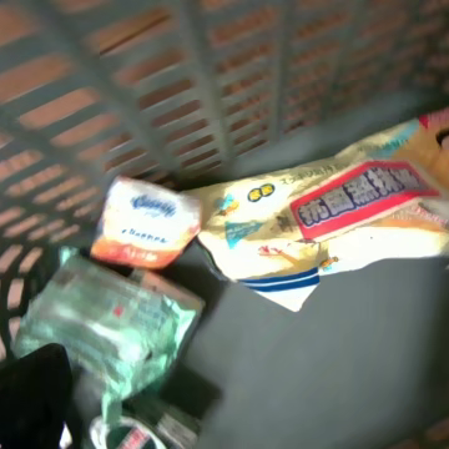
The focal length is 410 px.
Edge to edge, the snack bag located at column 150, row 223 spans 5.2 cm.
